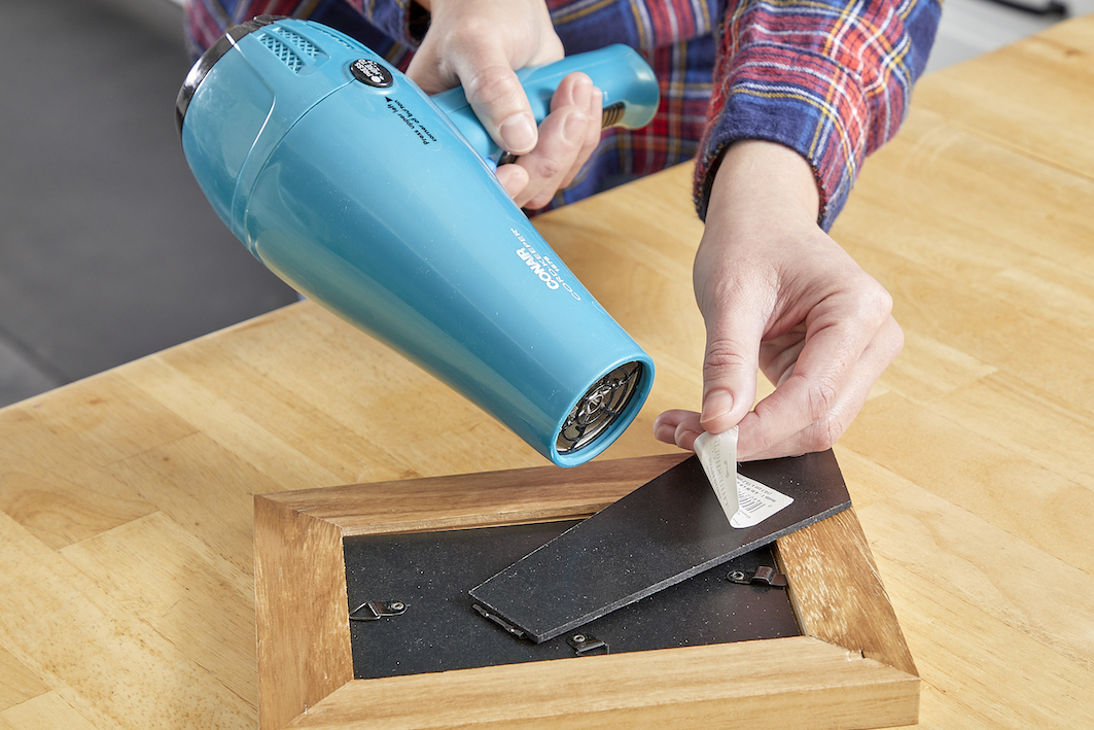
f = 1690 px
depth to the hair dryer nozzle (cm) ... 68.2
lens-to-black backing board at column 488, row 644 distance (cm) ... 62.0
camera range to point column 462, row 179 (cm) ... 66.6
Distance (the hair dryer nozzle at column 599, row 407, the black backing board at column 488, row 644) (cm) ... 11.4
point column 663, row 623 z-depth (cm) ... 63.1
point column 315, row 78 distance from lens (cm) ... 66.7
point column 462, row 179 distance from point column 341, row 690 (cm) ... 20.5
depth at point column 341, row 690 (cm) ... 59.7
